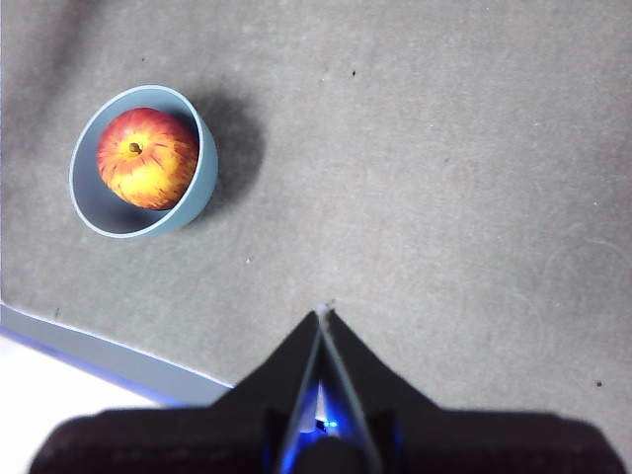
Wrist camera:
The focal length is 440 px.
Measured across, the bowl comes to 118 millimetres.
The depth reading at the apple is 324 millimetres.
